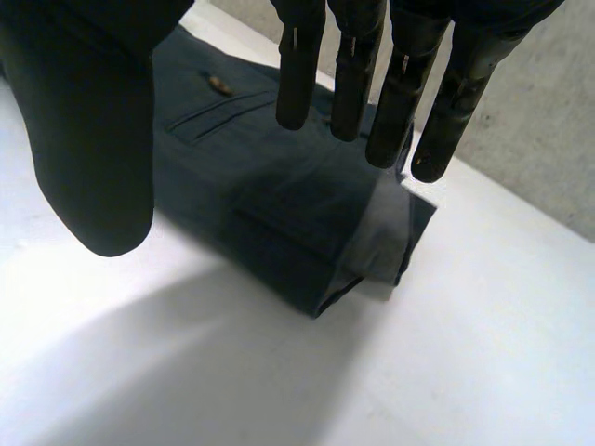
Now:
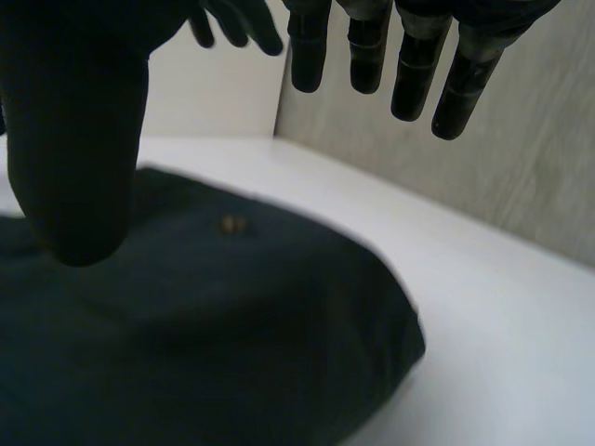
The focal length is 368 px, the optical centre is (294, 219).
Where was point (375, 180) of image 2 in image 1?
[266, 40]
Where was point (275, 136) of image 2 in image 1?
out of view
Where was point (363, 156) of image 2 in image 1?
[258, 14]
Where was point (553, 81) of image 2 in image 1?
out of view
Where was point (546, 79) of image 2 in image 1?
out of view
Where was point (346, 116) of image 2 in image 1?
out of view
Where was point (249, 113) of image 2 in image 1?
out of view
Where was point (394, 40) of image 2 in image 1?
out of view
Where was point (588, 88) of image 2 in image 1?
out of view
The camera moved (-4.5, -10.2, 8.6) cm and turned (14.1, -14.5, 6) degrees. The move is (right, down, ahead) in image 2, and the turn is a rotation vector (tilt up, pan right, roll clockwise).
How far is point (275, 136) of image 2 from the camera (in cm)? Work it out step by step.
In image 1: out of view, so can't triangulate
Depth ~ 95.0 cm
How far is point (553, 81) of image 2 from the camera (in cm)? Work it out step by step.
In image 1: out of view, so can't triangulate
Depth ~ 50.9 cm
